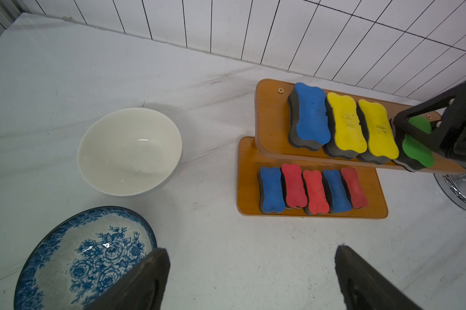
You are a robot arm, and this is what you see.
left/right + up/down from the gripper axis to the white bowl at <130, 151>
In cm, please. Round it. To line the gripper up with the white bowl at <130, 151> in its own frame, it should move 18 centimetres to the left and 3 centimetres down.
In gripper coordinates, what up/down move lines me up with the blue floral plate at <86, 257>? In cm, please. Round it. You'd move 11 centimetres down.
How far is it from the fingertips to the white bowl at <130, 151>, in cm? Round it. My estimate: 27 centimetres.
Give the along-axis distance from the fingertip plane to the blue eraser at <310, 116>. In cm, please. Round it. About 11 centimetres along the axis.
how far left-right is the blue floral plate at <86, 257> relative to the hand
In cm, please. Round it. About 19 centimetres to the left, I think.
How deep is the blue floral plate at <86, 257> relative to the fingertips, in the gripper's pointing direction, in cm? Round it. 7 centimetres along the approach axis.
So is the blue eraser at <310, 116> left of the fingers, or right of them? Right, no doubt.
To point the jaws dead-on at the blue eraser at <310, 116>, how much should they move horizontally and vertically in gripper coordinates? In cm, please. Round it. Shift 6 centimetres to the right and 4 centimetres up.
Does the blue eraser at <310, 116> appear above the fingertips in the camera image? Yes.
